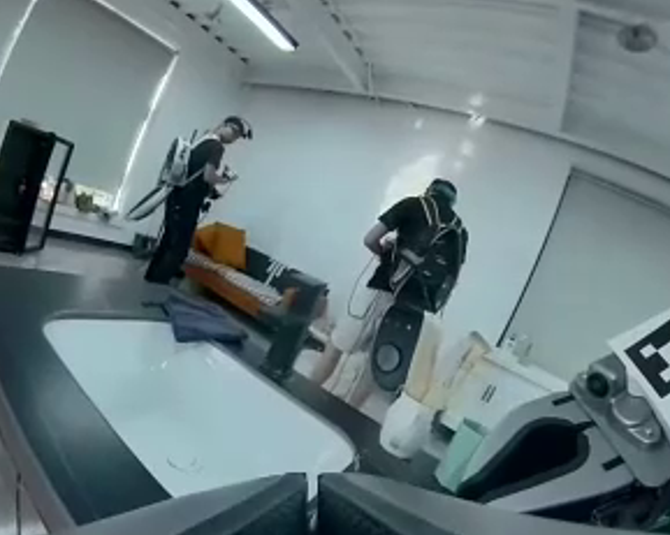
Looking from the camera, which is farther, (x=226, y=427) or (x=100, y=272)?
(x=100, y=272)

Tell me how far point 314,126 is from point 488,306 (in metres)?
2.750

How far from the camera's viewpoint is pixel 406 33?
2801 mm

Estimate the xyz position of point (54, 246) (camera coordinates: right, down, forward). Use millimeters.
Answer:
(-2845, -276, 2949)

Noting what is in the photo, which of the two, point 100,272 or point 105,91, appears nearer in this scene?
point 100,272

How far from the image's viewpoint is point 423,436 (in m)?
0.459

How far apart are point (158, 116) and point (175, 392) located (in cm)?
423.9

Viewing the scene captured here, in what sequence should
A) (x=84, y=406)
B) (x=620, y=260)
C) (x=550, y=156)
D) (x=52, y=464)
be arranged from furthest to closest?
1. (x=550, y=156)
2. (x=620, y=260)
3. (x=84, y=406)
4. (x=52, y=464)

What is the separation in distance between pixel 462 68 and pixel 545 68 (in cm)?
77.1

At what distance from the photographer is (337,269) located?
141.04 inches

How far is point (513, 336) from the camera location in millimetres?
2832

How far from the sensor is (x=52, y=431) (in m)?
0.227

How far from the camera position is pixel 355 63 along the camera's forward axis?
3.376m

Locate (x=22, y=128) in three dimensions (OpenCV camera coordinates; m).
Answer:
(-2.469, -1.200, 2.125)

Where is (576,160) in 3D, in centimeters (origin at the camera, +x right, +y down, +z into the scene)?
(221.0, -100.8, 289.2)

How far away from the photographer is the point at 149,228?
3991 millimetres

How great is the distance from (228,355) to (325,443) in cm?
24.0

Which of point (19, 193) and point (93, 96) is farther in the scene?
point (93, 96)

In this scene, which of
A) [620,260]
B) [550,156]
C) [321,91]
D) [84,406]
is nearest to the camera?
[84,406]

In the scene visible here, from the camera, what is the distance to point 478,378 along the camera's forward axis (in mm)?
2433

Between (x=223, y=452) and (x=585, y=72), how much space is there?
10.308 ft

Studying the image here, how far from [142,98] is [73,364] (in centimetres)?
426.0

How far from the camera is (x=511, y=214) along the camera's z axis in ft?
10.019
